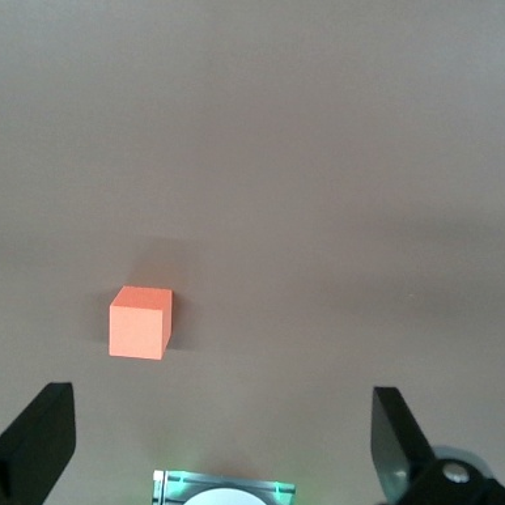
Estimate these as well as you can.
Operator: By how much, and which way, is the orange block seen at (141, 322) off to the side of the gripper (cm)?
Robot: 12.0 left
Operator: What's the camera depth reading for the orange block seen at (141, 322) (cm)? Digits only.
Robot: 57.3
